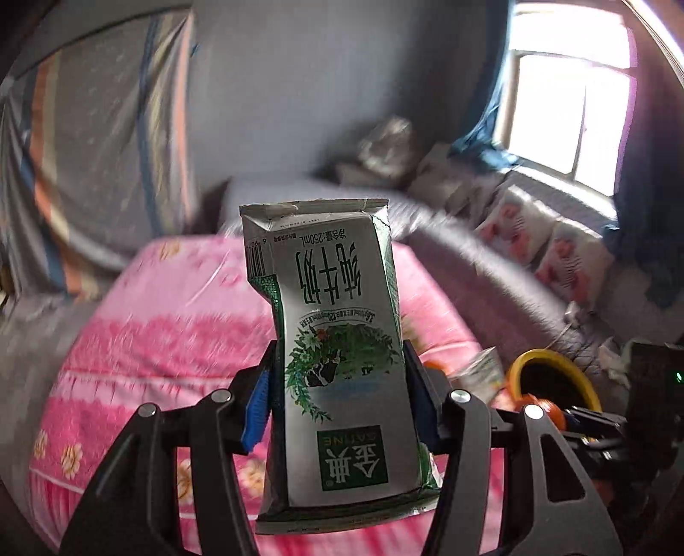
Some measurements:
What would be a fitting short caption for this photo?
Gripper holding a milk carton indoors

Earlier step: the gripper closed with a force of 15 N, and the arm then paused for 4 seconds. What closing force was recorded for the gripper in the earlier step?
The gripper closed with a force of 15 N.

The squashed green-and-white milk carton @ (329,278) vs the spot at pixel (187,430), which is nearer the lens?
the spot at pixel (187,430)

The spot at pixel (122,332) is how far from the camera?
~12.1 in

Which is more close to camera, the pink quilt @ (171,342) or the spot at pixel (489,202)?
the pink quilt @ (171,342)

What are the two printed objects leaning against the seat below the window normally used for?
Cushioning or resting against

For this image, determine the depth of the spot at pixel (324,234).
~4.9 in

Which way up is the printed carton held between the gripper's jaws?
Upside down

